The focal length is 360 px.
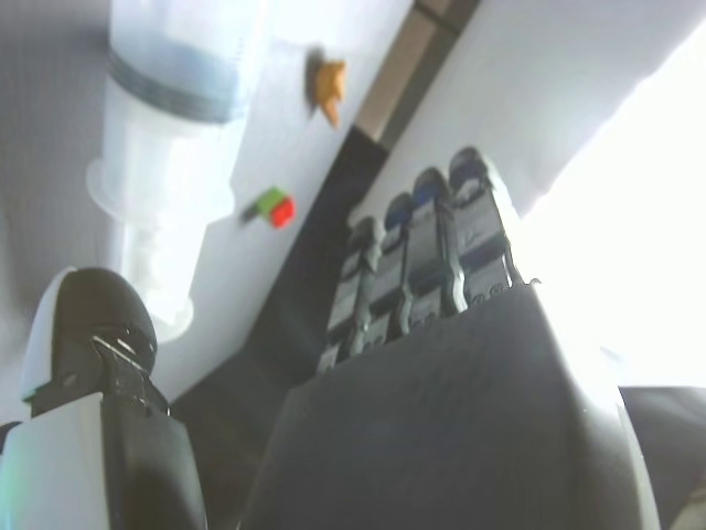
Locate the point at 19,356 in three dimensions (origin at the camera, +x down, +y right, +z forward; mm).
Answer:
(59, -282, 279)

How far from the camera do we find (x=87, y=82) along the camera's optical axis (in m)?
0.20

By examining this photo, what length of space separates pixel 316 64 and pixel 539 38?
34.3cm

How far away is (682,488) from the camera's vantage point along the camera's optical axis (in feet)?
2.15

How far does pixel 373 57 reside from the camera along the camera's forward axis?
1.412ft

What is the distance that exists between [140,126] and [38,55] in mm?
55

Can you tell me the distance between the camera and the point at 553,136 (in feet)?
1.82

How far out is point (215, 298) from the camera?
1.694ft

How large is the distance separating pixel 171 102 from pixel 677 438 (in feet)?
3.13

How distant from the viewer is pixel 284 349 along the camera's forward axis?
2.764ft

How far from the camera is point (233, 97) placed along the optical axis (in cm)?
19.0

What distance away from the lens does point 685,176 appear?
0.54 m

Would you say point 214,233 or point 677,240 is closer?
point 214,233

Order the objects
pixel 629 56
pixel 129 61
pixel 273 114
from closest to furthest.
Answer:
pixel 129 61 < pixel 273 114 < pixel 629 56

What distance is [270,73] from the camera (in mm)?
306

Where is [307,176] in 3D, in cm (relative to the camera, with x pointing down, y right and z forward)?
(-14.3, -9.5, 49.1)

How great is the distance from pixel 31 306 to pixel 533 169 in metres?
0.63

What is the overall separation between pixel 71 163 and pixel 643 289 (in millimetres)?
793

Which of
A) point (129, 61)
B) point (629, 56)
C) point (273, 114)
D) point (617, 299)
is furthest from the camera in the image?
point (617, 299)

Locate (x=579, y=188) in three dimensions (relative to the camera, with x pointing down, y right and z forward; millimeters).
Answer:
(-151, 325, 584)

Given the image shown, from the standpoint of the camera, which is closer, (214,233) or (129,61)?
(129,61)

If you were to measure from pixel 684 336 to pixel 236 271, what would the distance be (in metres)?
0.80
